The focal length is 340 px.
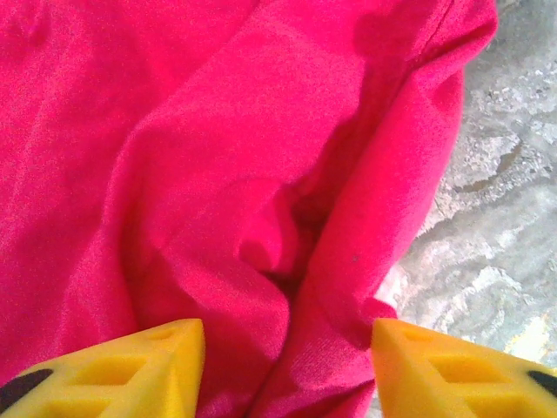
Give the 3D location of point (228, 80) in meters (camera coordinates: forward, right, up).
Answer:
(0.112, -0.018, 0.042)

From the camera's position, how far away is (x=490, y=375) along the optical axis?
0.064 metres

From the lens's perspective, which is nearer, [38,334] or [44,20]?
[38,334]

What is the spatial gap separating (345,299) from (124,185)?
0.073 m

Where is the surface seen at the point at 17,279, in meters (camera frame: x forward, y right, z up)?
(0.122, -0.095, -0.025)

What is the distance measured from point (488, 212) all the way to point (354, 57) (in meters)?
0.087

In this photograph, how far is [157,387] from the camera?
6.3 cm

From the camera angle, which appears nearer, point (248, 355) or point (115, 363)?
point (115, 363)

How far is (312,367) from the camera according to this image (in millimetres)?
91

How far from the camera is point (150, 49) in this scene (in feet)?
0.534

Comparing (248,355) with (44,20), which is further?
(44,20)

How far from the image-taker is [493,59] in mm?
164

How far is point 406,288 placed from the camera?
0.465 ft

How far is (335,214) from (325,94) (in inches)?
1.66

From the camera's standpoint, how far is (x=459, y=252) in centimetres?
14.4

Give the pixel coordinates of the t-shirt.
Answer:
(261,174)

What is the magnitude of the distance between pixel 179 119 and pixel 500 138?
0.141 metres

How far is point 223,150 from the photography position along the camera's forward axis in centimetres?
10.4
